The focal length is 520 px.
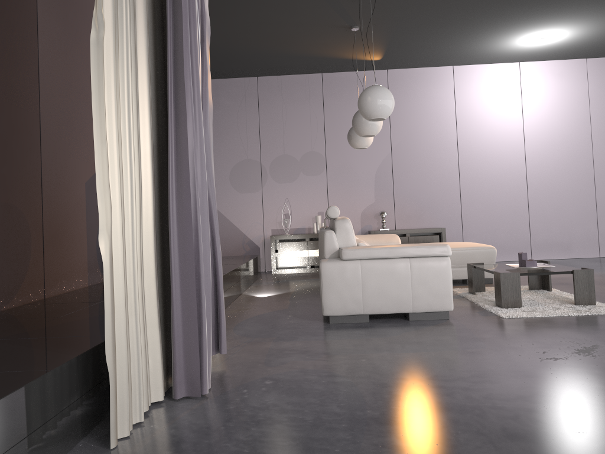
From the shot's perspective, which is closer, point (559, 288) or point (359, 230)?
point (559, 288)

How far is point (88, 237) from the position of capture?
4243 mm

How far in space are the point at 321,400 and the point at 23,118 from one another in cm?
262

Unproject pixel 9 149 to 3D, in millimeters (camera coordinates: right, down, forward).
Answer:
(-1801, -318, 3213)

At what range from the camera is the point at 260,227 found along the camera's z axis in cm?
800

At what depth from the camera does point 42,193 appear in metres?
3.57

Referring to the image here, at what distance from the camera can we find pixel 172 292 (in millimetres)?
2217

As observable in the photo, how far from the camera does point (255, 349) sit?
3099 mm

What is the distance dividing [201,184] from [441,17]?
4584 mm

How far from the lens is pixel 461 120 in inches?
313

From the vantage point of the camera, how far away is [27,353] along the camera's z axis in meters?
1.93

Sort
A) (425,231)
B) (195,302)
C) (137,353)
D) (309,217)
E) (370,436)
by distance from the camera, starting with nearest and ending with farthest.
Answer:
(370,436) → (137,353) → (195,302) → (425,231) → (309,217)

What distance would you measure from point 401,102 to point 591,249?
3.57 m

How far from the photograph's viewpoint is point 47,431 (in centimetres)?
164

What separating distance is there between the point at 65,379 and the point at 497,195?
23.6 ft

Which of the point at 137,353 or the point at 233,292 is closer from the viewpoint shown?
the point at 137,353

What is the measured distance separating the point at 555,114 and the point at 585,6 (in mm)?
2288

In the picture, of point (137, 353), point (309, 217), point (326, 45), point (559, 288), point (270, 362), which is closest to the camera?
point (137, 353)

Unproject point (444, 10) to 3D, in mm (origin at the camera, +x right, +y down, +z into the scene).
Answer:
(1577, -2110, 5809)

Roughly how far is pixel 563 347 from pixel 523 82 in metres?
6.05

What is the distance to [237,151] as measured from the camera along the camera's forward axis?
317 inches

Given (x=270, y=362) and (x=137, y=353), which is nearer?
(x=137, y=353)

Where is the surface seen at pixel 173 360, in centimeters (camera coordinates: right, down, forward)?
(-55, 68, 222)
